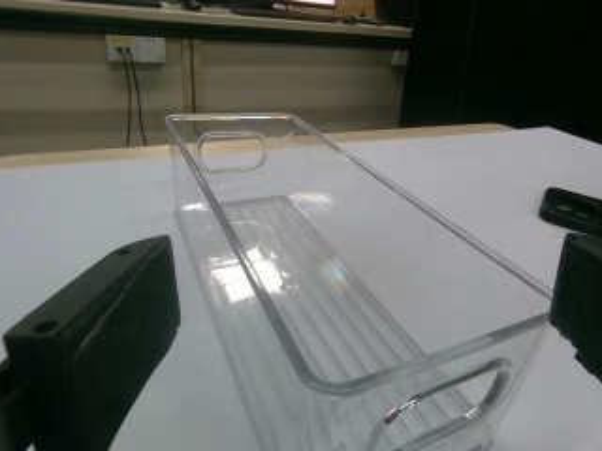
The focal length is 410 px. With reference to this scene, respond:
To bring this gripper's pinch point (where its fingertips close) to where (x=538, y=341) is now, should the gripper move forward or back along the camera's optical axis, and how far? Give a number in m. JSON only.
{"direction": "forward", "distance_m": 0.022}

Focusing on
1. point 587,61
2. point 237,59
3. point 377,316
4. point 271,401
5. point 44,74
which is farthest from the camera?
point 237,59

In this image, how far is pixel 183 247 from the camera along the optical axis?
11.46 inches

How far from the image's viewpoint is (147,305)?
81 millimetres

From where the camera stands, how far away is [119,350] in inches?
2.80

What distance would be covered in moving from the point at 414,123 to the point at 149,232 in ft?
4.646

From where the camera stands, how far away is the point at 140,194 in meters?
0.351

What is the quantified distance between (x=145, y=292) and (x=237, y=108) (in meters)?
1.604

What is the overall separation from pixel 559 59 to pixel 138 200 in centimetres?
128.9

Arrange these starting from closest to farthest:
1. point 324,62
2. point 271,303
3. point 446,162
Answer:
point 271,303 → point 446,162 → point 324,62

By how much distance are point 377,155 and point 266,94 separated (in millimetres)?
1242

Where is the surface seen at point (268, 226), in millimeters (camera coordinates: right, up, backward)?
(-25, -1, -318)

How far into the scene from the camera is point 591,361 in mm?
81

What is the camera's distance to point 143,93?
1.395 metres

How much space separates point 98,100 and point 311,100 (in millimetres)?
806

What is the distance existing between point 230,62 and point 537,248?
4.605ft

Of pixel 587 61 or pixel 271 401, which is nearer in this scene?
pixel 271 401

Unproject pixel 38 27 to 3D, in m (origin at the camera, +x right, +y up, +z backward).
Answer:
(-0.564, 0.427, -0.905)

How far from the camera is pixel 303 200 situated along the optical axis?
13.00 inches

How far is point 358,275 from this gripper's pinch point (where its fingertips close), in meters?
0.156

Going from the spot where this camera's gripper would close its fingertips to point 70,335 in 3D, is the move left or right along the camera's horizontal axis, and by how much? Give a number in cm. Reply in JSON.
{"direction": "left", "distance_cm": 4.9}

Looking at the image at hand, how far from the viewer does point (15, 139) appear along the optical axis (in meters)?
1.291

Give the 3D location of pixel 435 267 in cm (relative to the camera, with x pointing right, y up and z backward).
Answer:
(6.5, -2.0, -19.3)

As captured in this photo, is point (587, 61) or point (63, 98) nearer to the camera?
point (587, 61)

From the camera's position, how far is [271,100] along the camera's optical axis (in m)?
1.652

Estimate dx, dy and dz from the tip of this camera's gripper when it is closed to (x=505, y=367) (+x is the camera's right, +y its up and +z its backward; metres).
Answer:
(0.052, -0.040, -0.019)

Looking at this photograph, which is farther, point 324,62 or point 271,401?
point 324,62
